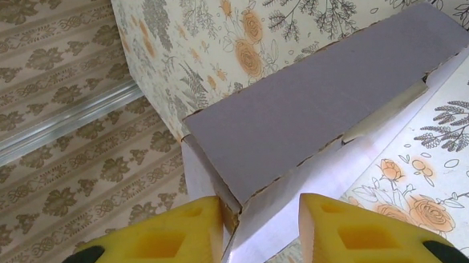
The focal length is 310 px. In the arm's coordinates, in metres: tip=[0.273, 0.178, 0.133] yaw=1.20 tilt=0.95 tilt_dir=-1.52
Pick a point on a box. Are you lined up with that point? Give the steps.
Box: at (313, 123)
Going straight down, the gripper lands at: (279, 197)
Offset right in the picture ≈ -0.005 m (measured in the arm's xy plane; from this camera angle, the point appears right of the landing spot)
Offset up in the picture ≈ 0.018 m
Picture right, in the arm's axes = (cos(yaw), sin(yaw)) = (cos(1.20), sin(1.20)) = (0.362, 0.932)
Picture up, in the arm's axes = (-sin(yaw), cos(yaw)) = (-0.932, 0.362)
Move = offset right * picture right + offset up * picture up = -0.005 * (0.362, 0.932) + 0.018 * (-0.932, 0.362) = (-0.019, 0.002) m
Goal = tip + move = (0.273, 0.178) + (-0.019, 0.002) = (0.254, 0.180) m
Length of the move = sqrt((-0.019)^2 + 0.002^2) = 0.019 m
Lined up (within 0.02 m)? 0.019 < 0.02, so yes
